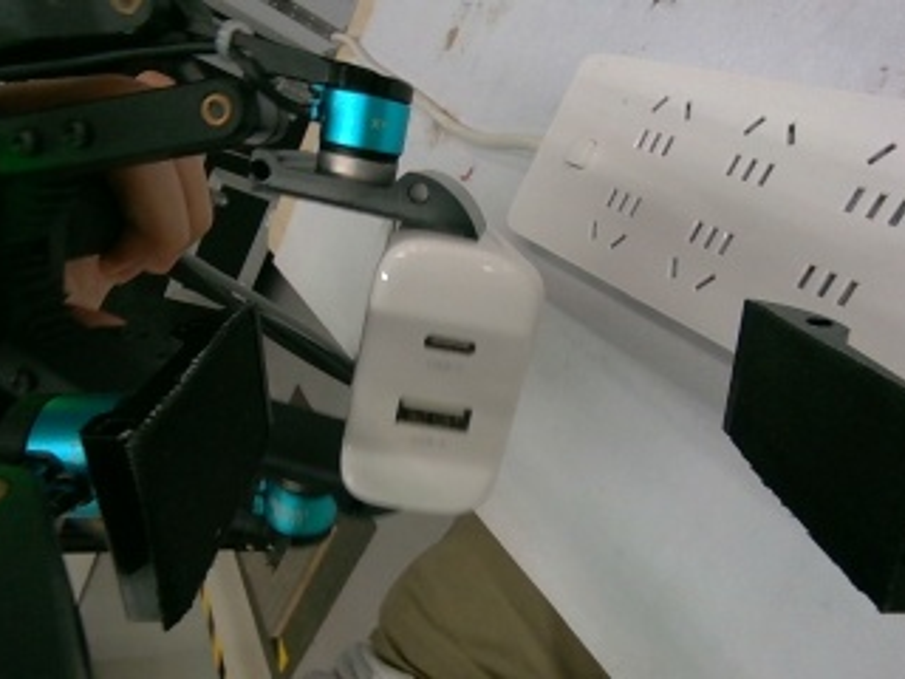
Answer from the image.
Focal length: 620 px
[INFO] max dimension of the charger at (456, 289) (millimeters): 53
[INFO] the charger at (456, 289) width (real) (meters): 0.031
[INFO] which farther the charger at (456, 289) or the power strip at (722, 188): power strip
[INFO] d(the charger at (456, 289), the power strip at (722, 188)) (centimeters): 14.5
